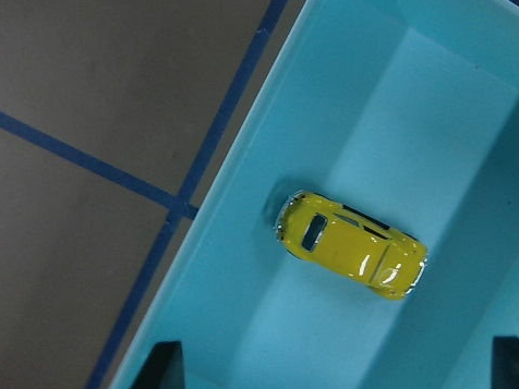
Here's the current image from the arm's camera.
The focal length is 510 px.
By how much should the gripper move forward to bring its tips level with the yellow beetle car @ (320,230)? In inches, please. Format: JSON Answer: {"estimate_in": 7.0}
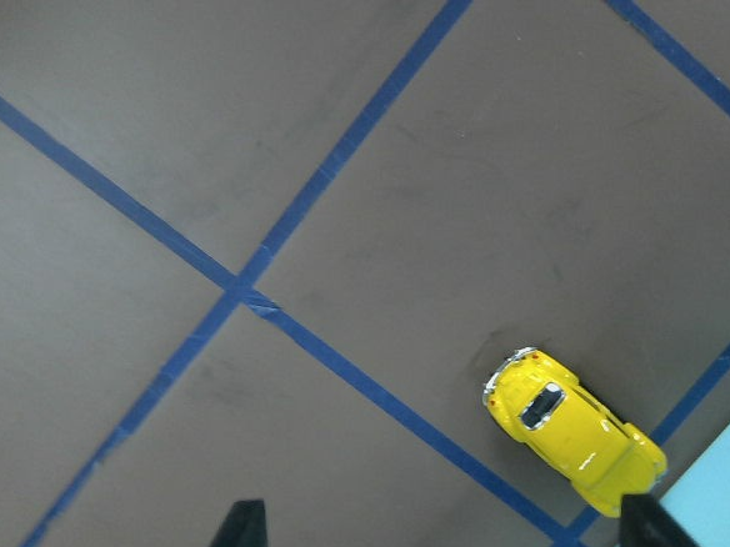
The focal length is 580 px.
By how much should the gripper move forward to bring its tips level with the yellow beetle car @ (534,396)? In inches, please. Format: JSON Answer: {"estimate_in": 5.4}
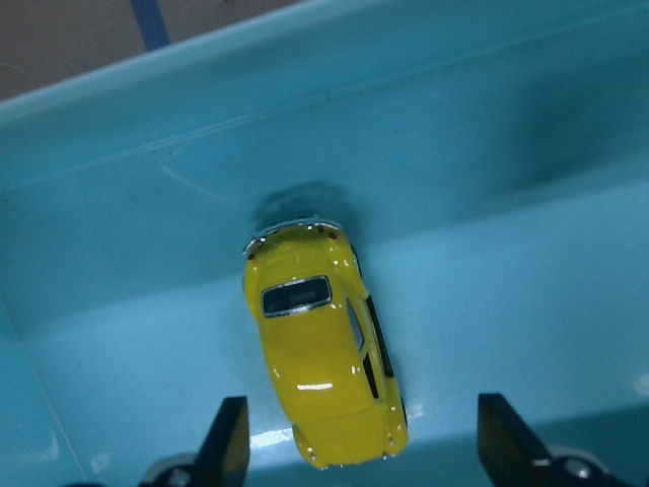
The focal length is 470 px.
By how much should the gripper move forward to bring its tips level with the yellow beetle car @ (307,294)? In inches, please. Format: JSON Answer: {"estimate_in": 0.4}
